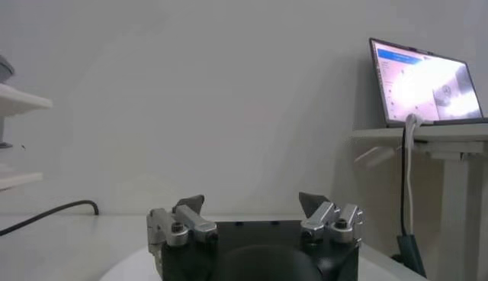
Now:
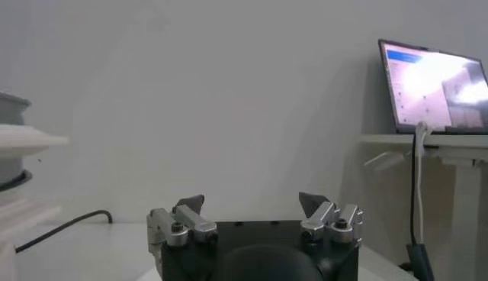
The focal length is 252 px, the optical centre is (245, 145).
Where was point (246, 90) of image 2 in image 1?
[239, 83]
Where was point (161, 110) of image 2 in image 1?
[152, 100]
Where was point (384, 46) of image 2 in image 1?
[375, 44]
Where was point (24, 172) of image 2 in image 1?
[4, 143]
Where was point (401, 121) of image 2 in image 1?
[391, 117]
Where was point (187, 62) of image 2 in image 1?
[179, 53]
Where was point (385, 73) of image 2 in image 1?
[376, 71]
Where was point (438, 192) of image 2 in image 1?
[426, 190]
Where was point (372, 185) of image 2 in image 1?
[363, 182]
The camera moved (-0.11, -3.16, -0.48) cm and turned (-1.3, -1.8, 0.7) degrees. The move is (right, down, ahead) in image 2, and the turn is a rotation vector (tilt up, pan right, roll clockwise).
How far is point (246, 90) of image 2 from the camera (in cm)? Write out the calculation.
Match in image 1: (239, 83)
Lens distortion: small
With the camera's turn undone = (239, 83) rotated by (1.3, 1.8, -0.7) degrees = (246, 77)
Shift in y = 77 − 90 = -13 px
Pixels from centre = 77 − 145 = -68 px
Depth = (focal length × move down − pixels from centre × move ahead) ÷ shift = (252 × (-3.16) − (-68) × (-0.48)) ÷ (-13) = (-796.32 − 32.64) ÷ (-13) = -828.96 ÷ (-13) = 63.8 cm
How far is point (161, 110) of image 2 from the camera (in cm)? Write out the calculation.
Match in image 1: (152, 100)
Lens distortion: small
With the camera's turn undone = (152, 100) rotated by (1.3, 1.8, -0.7) degrees = (160, 96)
Shift in y = 96 − 110 = -14 px
Pixels from centre = 96 − 145 = -49 px
Depth = (focal length × move down − pixels from centre × move ahead) ÷ shift = (252 × (-3.16) − (-49) × (-0.48)) ÷ (-14) = (-796.32 − 23.52) ÷ (-14) = -819.84 ÷ (-14) = 58.6 cm
